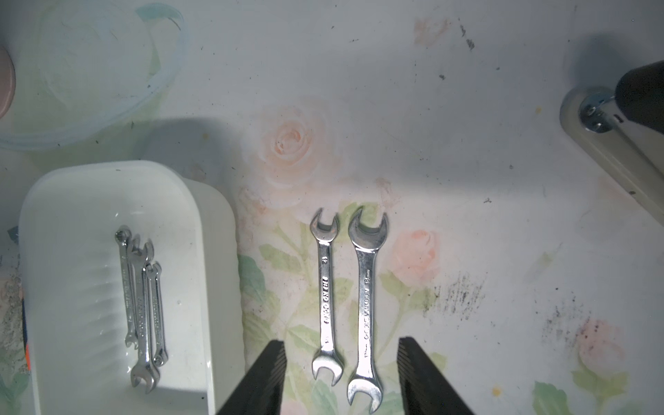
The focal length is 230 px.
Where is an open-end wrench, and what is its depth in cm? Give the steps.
Position in the image: (153, 270)
Edges: (153, 264), (160, 366)
Span in pixels = √((160 - 153)² + (366 - 264)²) = 102 px
Physical span ≈ 10.1 cm
Depth = focal length × physical span / span in pixels = 230 × 10.1 / 102 = 22.8 cm
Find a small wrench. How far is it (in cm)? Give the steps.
Position in the image: (144, 370)
Edges: (142, 249), (144, 381)
Span in pixels = √((144 - 142)² + (381 - 249)²) = 132 px
Physical span ≈ 13.0 cm
Depth = focal length × physical span / span in pixels = 230 × 13.0 / 132 = 22.7 cm
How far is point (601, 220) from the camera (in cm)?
18.9
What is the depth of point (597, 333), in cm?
19.1
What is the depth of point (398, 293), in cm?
21.3
